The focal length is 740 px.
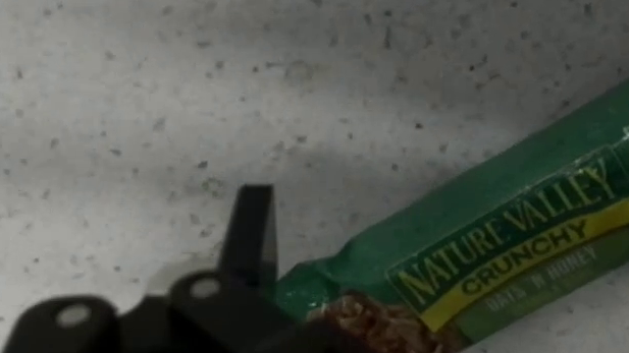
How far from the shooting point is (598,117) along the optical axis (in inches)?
7.18

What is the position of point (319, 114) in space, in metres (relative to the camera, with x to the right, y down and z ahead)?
(0.001, -0.017, 0.197)

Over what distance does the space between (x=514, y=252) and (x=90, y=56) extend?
0.12 metres

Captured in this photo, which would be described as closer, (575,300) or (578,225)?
(578,225)

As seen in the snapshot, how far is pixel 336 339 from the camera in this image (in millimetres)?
95

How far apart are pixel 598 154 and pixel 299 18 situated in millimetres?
80

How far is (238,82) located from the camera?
0.19 metres

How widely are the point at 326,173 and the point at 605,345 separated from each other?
0.11m

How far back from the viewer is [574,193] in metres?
0.18

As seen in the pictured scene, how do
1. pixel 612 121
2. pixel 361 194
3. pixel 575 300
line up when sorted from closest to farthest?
pixel 612 121 → pixel 361 194 → pixel 575 300

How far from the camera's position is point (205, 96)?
0.19 m

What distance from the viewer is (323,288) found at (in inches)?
8.28

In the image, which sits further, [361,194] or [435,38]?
[361,194]

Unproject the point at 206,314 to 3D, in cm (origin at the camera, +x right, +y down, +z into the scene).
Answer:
(-1.5, 2.0, 10.8)

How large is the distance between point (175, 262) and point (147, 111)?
50 mm

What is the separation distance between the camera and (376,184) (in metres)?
0.21

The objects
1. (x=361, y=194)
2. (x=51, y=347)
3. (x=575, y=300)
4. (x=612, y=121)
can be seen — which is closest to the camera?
(x=51, y=347)

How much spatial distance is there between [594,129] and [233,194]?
97 millimetres

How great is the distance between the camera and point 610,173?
0.18 meters

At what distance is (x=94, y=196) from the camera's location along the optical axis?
0.688 ft

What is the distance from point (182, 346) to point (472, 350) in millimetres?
151

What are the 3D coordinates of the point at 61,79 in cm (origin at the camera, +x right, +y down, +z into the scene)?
(-6.4, -2.5, 19.1)

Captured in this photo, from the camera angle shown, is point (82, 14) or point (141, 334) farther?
point (82, 14)
